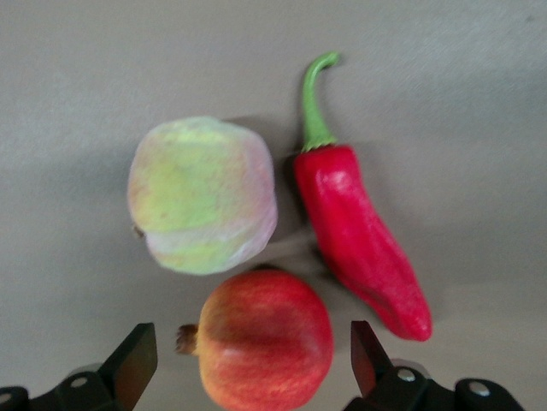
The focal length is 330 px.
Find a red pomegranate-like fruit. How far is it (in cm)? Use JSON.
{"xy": [262, 342], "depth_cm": 16.0}
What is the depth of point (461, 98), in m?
0.173
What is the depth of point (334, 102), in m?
0.180
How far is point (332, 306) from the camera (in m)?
0.214
